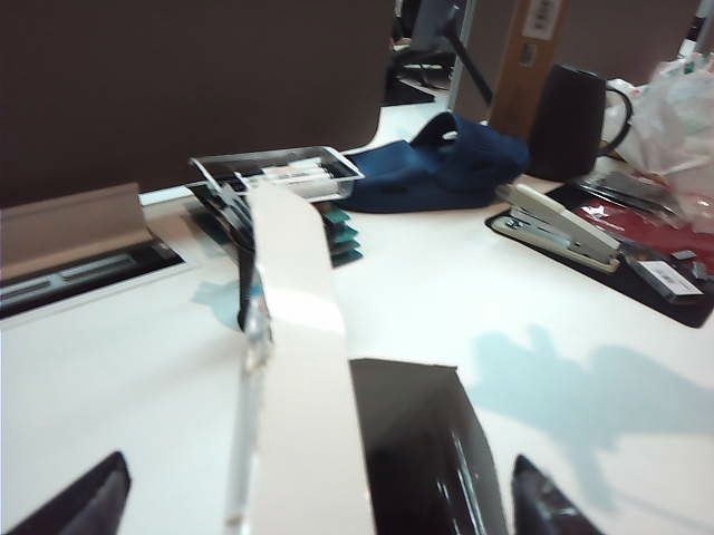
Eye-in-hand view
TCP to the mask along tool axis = 7.5cm
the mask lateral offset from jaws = 3.0cm right
